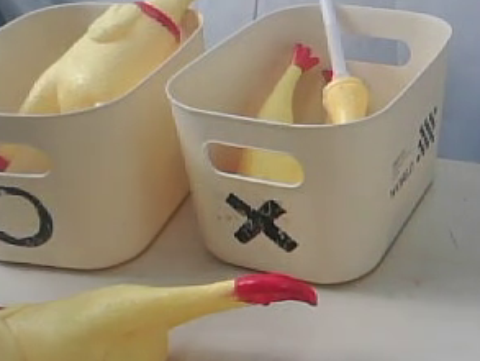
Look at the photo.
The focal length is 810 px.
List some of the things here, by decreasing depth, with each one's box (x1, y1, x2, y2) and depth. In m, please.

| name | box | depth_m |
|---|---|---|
| yellow rubber chicken | [239, 43, 319, 184] | 0.599 |
| beige plastic bin | [167, 3, 452, 284] | 0.579 |

